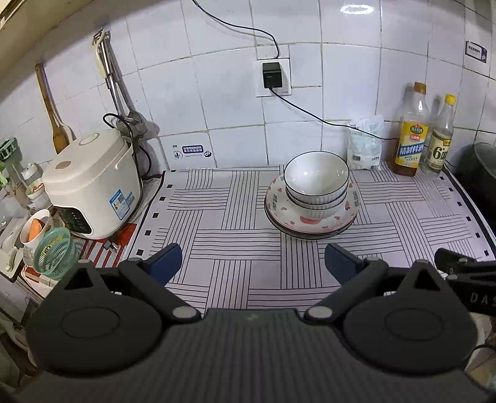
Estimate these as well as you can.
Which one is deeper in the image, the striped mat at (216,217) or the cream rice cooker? The striped mat is further.
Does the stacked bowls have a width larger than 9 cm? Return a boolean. True
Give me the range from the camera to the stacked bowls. It's roughly 42.7 cm from the lens.
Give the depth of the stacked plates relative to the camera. Maybe 44.5 cm.
